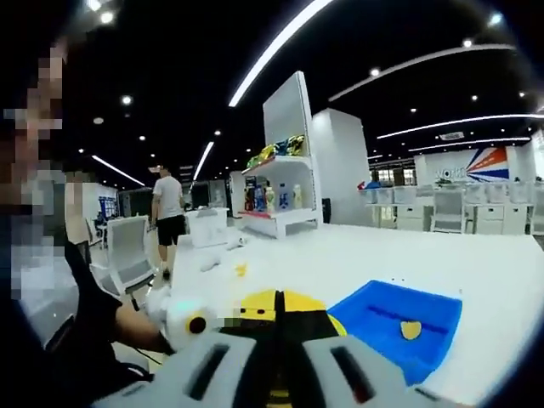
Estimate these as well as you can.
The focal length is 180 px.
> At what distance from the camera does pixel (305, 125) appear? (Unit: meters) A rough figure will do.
1.3 m
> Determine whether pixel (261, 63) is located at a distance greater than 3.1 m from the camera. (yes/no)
no
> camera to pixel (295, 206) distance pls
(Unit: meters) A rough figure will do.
1.3 m
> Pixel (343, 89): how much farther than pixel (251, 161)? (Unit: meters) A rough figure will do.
0.9 m
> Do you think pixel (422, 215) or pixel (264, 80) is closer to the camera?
pixel (422, 215)
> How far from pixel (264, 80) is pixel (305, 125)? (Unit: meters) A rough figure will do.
1.8 m
